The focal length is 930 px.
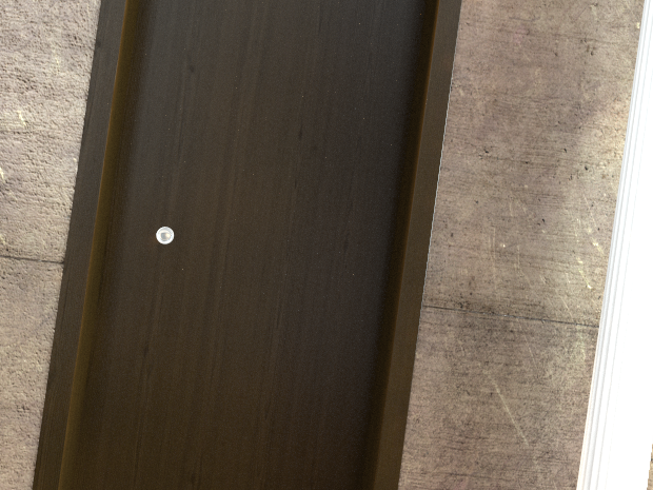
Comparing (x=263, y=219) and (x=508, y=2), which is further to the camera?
(x=263, y=219)

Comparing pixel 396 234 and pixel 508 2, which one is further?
pixel 396 234

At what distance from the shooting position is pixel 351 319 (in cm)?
291

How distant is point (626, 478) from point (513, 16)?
1317 mm

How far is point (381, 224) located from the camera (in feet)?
9.51

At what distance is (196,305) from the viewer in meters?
2.87

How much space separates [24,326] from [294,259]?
0.79 metres

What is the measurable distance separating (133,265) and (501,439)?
1.21 metres

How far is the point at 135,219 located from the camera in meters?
2.84

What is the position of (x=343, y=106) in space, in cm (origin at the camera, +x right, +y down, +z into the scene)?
(5, -43, 286)

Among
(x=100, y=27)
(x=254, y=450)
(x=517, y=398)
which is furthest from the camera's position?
(x=254, y=450)

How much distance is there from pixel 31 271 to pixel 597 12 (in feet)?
5.79

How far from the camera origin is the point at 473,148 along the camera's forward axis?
267 cm

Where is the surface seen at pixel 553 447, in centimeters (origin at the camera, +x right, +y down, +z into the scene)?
(67, 59, 275)

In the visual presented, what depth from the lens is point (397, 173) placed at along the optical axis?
289 centimetres

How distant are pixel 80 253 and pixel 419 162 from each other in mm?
968

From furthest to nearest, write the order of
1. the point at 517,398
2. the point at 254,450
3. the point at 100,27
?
the point at 254,450, the point at 517,398, the point at 100,27

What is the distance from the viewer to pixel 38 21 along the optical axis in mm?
2547

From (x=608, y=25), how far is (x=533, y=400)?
44.3 inches

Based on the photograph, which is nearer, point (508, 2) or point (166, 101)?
point (508, 2)

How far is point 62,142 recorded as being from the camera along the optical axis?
2.57 m

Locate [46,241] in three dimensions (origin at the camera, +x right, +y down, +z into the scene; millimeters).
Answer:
(-754, -11, 2590)

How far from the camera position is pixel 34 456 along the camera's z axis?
2625 millimetres
